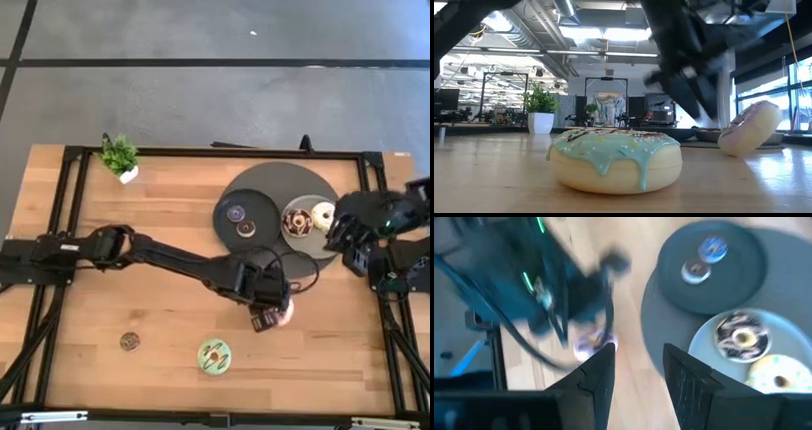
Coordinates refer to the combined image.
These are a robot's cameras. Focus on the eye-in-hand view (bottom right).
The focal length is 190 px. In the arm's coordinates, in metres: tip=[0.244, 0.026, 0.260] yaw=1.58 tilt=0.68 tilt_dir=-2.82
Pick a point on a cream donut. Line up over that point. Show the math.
Cream donut: pixel (776, 373)
Spot straight below the gripper: (662, 372)
Offset right in the picture ≈ 0.175 m
Offset up in the picture ≈ -0.005 m
Picture right, in the arm's axes = (cos(yaw), sin(yaw)) = (cos(1.58), sin(1.58)) = (-0.009, 1.000)
Picture up, in the arm's axes = (-sin(yaw), cos(yaw)) = (-1.000, -0.009)
Move = offset right × picture right + offset up × picture up = 0.175 × (-0.009, 1.000) + (-0.005) × (-1.000, -0.009) = (0.003, 0.175) m
Target = tip + move = (0.244, 0.026) + (0.003, 0.175) = (0.247, 0.201) m
Distance to move = √(0.003² + 0.175²) = 0.175 m
Lined up before moving (within 0.02 m)? 0.175 ≥ 0.02, so no
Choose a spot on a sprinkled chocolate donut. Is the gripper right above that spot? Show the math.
Sprinkled chocolate donut: pixel (741, 337)
Spot straight below the gripper: (662, 372)
Offset right in the picture ≈ 0.137 m
Offset up in the picture ≈ 0.055 m
Picture right, in the arm's axes = (cos(yaw), sin(yaw)) = (cos(1.58), sin(1.58)) = (-0.009, 1.000)
Picture up, in the arm's axes = (-sin(yaw), cos(yaw)) = (-1.000, -0.009)
Move = offset right × picture right + offset up × picture up = 0.137 × (-0.009, 1.000) + 0.055 × (-1.000, -0.009) = (-0.056, 0.137) m
Target = tip + move = (0.244, 0.026) + (-0.056, 0.137) = (0.188, 0.163) m
Distance to move = √((-0.056)² + 0.137²) = 0.148 m
Lined up (within 0.02 m)? 0.148 ≥ 0.02, so no
